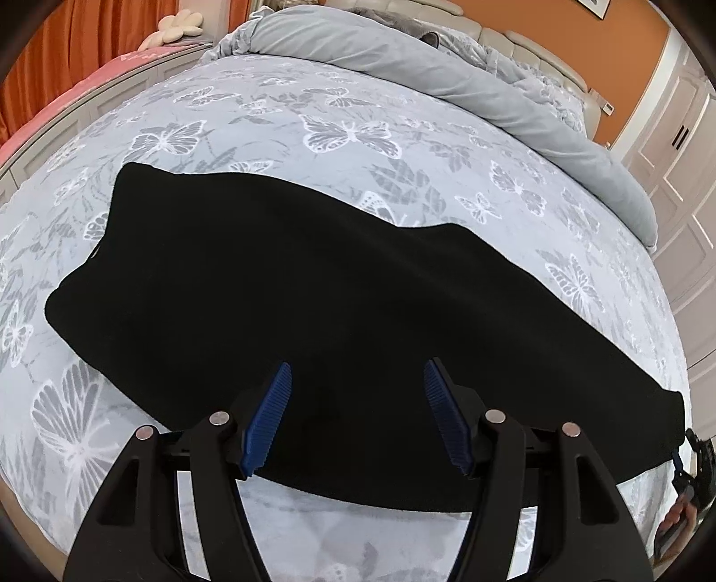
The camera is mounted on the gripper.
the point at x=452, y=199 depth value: 0.320 meters.
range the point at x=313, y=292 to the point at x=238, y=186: 0.123 meters.
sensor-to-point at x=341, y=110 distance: 0.415 meters.
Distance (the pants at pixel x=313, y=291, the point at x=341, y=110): 0.395 meters.
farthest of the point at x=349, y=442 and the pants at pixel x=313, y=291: The pants at pixel x=313, y=291.
